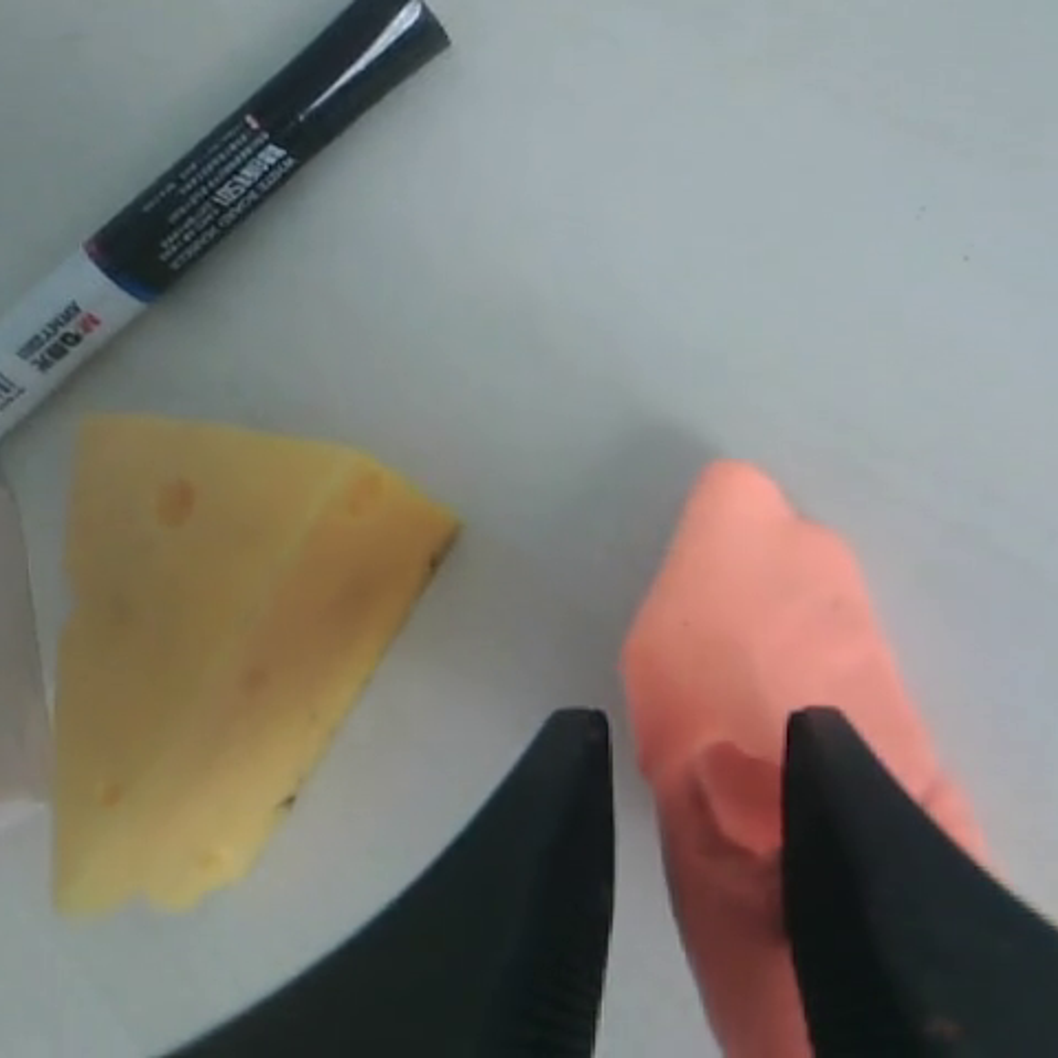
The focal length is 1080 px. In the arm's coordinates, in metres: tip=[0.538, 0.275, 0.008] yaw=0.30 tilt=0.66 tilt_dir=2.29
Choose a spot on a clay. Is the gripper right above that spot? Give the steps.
Clay: at (763, 620)
Spot straight below the gripper: (731, 786)
Error right in the image ≈ 0.001 m
Error up in the image ≈ 0.022 m
Image right, in the arm's axes = (cos(yaw), sin(yaw)) = (cos(0.30), sin(0.30)) = (0.955, 0.296)
Image up, in the arm's axes = (-sin(yaw), cos(yaw)) = (-0.296, 0.955)
Move = error right · image right + error up · image up = 0.001 · (0.955, 0.296) + 0.022 · (-0.296, 0.955) = (-0.006, 0.021) m
New position = tip + move = (0.538, 0.275) + (-0.006, 0.021) = (0.532, 0.296) m
Length of the move = √((-0.006)² + 0.021²) = 0.022 m
Lined up (within 0.02 m)? 0.022 ≥ 0.02, so no
